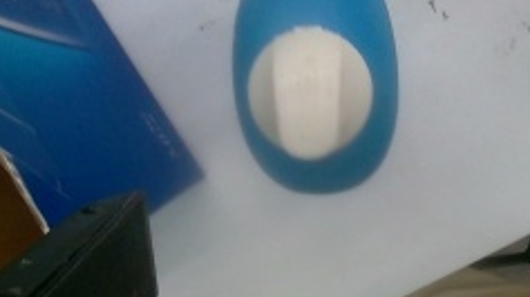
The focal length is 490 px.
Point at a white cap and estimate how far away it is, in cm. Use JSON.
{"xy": [309, 77], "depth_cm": 12.1}
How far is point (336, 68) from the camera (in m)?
0.12
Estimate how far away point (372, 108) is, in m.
0.13
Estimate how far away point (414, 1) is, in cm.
29.8
